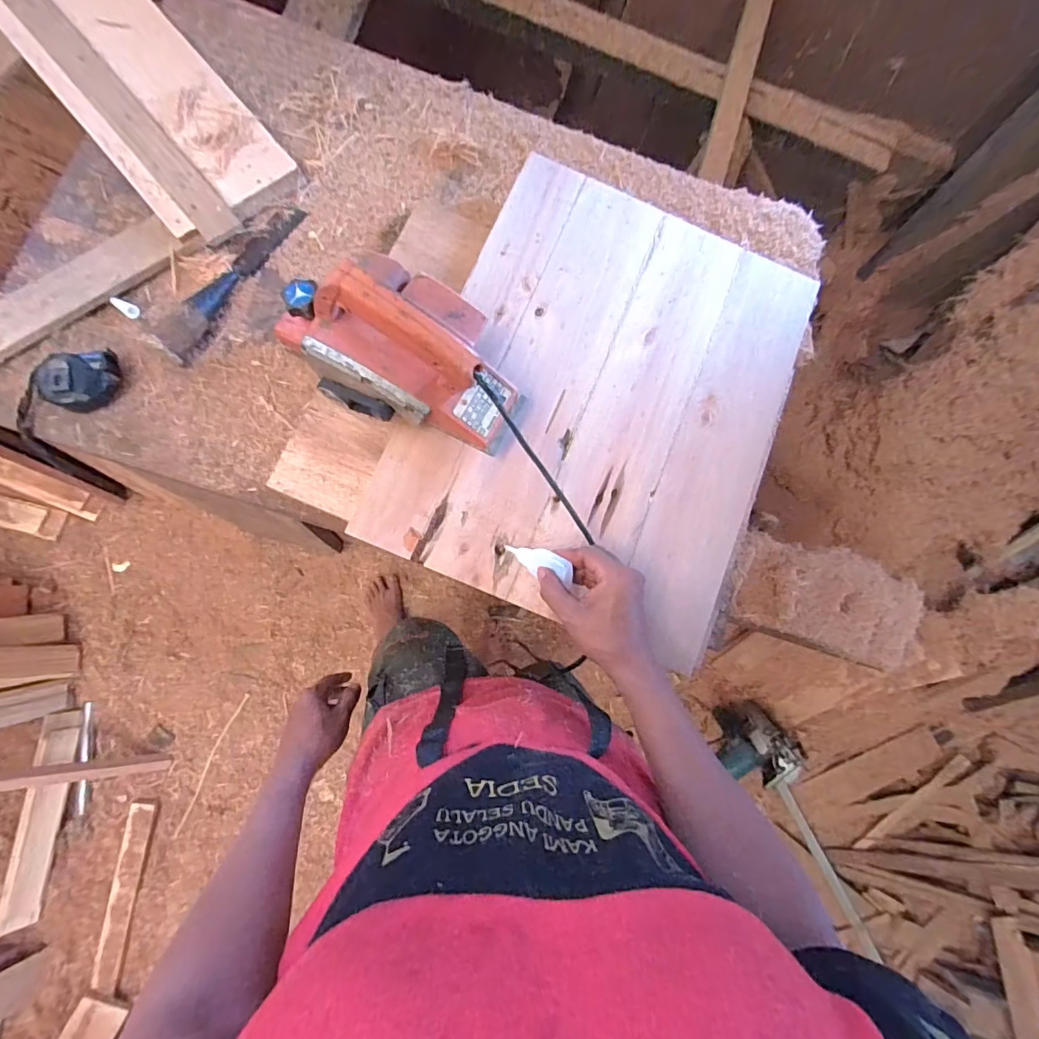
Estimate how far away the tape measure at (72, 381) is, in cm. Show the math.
Endpoints: (31, 381), (124, 381)
Physical size ≈ 9.7 cm
Size in the image = 124 - 31 = 93 px
Focal length ≈ 500 px
Distance = focal length * physical size / size in the image = 500 * 9.7 / 93 = 52.2 cm
